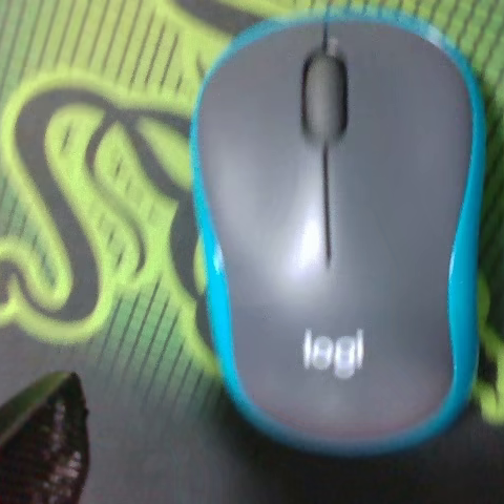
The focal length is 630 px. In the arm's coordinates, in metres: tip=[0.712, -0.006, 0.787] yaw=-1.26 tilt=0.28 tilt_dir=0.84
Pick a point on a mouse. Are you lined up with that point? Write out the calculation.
Mouse: at (338, 121)
Where the gripper would land: (330, 405)
Error right in the picture ≈ 0.001 m
Error up in the picture ≈ 0.055 m
Picture right, in the arm's axes = (cos(yaw), sin(yaw)) = (cos(-1.26), sin(-1.26)) = (0.306, -0.952)
Picture up, in the arm's axes = (-sin(yaw), cos(yaw)) = (0.952, 0.306)
Move = error right × picture right + error up × picture up = 0.001 × (0.306, -0.952) + 0.055 × (0.952, 0.306) = (0.053, 0.016) m
Target = tip + move = (0.712, -0.006) + (0.053, 0.016) = (0.765, 0.010) m
Length of the move = √(0.053² + 0.016²) = 0.055 m
Lined up (within 0.02 m)? 0.055 ≥ 0.02, so no
